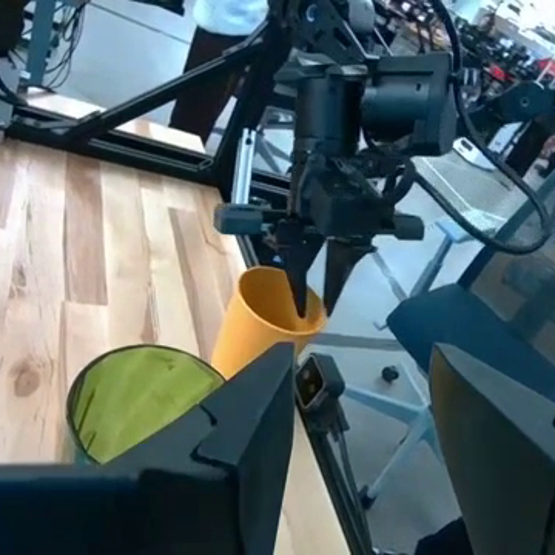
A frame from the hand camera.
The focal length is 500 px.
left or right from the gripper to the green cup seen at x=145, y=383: left
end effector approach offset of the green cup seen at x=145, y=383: 0.151 m
